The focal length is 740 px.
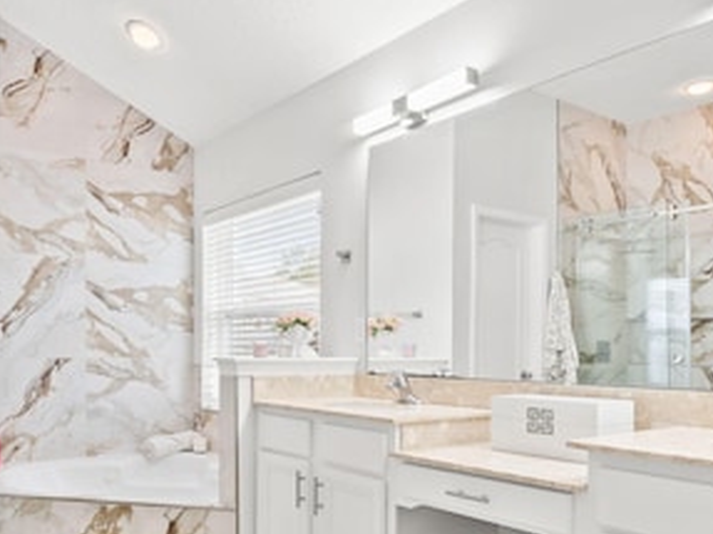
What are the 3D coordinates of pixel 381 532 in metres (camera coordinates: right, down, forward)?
(0.07, 0.83, 2.28)

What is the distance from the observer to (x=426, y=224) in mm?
2993

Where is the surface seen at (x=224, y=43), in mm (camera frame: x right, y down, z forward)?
(-652, -1065, 3600)

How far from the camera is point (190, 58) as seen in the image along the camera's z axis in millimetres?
3805

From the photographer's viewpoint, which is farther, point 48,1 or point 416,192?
point 48,1

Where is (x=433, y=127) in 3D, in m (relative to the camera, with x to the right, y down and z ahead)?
(0.28, -0.53, 2.99)

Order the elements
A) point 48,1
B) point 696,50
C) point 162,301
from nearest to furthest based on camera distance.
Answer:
1. point 696,50
2. point 48,1
3. point 162,301

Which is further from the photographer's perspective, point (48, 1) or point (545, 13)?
point (48, 1)

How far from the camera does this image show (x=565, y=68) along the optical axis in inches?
101

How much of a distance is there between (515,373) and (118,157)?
2814mm

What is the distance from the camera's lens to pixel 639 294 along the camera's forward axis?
2338mm

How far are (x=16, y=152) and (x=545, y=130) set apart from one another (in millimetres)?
2866

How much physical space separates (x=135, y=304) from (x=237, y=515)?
1912mm

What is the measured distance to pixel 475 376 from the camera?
9.00 ft

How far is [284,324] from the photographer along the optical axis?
3350 millimetres

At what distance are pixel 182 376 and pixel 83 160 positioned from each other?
1.43 metres

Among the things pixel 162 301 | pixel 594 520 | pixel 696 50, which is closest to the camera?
pixel 594 520

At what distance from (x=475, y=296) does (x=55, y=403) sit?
8.30ft

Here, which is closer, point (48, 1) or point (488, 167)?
point (488, 167)

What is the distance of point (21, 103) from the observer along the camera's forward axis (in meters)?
4.02

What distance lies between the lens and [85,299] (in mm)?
4128

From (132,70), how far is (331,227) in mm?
1532

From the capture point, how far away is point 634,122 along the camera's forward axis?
2385 millimetres
